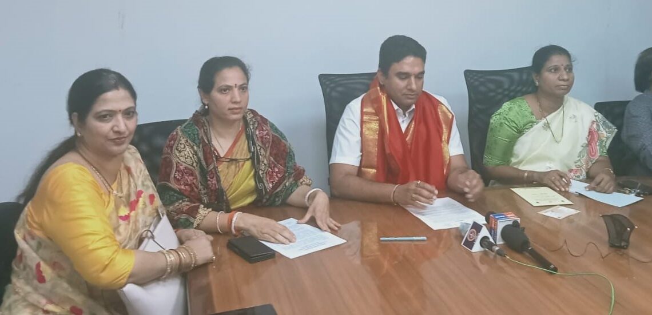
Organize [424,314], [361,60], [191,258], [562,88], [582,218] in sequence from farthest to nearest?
[361,60] > [562,88] > [582,218] > [191,258] > [424,314]

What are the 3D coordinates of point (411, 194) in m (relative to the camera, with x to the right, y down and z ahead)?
(0.28, 0.12, 1.72)

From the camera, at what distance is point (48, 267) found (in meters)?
1.32

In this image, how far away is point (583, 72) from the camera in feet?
10.4

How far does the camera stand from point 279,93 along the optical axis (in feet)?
8.93

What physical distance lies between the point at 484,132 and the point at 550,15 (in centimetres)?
105

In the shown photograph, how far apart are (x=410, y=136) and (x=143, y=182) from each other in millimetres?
1077

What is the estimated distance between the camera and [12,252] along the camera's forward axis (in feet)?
4.56

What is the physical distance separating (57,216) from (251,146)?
77 cm

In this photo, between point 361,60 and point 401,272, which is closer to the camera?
point 401,272

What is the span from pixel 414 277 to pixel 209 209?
0.72 meters

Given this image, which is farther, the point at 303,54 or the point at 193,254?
the point at 303,54

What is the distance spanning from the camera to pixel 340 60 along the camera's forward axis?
2.77 m

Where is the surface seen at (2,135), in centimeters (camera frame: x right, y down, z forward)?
(-149, -10, 240)

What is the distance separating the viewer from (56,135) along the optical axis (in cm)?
247

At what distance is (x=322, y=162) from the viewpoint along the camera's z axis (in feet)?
9.55

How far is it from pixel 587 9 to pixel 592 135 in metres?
1.13

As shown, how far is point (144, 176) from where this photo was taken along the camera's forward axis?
160 cm

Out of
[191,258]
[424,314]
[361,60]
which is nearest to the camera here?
[424,314]

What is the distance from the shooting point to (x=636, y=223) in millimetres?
1632

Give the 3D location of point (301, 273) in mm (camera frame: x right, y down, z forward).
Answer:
(-61, 289, 1301)

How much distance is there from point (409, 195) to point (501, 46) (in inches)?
65.6

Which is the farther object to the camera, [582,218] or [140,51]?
[140,51]
